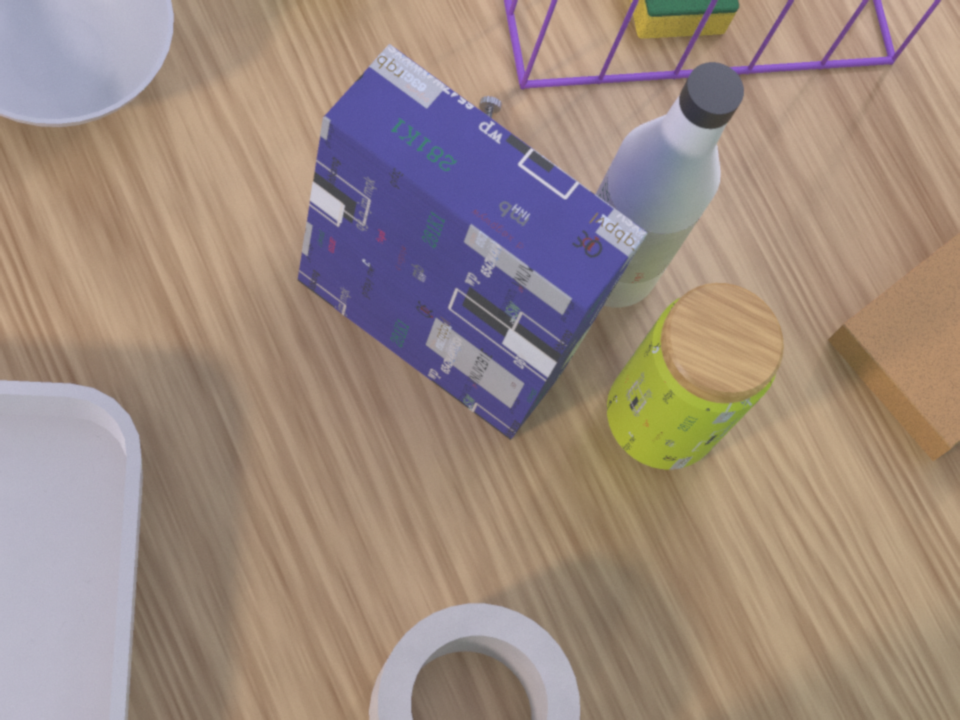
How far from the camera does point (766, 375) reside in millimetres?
940

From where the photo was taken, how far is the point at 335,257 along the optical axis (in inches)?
39.22

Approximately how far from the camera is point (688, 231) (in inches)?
39.40

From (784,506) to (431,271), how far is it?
0.288 meters

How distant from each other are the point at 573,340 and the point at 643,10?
0.315m

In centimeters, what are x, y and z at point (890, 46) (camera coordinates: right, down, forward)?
(28.1, -21.4, 118.4)

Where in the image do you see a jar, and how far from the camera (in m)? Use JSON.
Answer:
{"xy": [695, 375], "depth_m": 0.933}

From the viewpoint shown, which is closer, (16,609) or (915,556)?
(16,609)

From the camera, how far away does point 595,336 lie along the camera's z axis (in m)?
1.083

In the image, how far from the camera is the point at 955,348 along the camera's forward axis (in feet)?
3.567

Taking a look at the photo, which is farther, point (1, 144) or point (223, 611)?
point (1, 144)

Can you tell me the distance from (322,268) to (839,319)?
338 mm

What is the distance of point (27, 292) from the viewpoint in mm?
1034

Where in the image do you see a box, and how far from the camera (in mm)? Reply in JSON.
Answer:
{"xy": [457, 241], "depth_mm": 880}

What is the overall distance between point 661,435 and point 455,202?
0.222 metres

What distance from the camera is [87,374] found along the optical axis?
102.3 centimetres

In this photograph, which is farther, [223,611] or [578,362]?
[578,362]

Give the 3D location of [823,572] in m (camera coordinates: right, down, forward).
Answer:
(0.209, 0.129, 1.053)

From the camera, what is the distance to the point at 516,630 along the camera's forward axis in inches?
37.87
